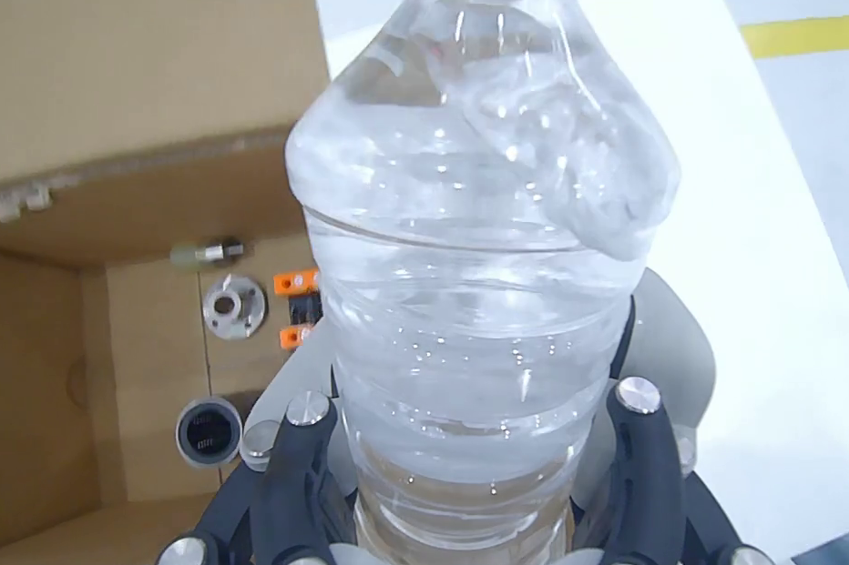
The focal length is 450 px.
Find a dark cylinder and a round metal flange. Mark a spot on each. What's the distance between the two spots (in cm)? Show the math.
Dark cylinder: pixel (207, 435), depth ≈ 35.3 cm
Round metal flange: pixel (233, 309), depth ≈ 39.6 cm
Gap in the image plane ≈ 9.5 cm
Depth gap = 39.6 − 35.3 = 4.3 cm
Total distance = √(gap in the image plane² + depth gap²) = √(9.5² + 4.3²) = 10.4 cm
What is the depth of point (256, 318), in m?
0.398
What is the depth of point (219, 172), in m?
0.270
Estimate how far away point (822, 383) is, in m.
0.397
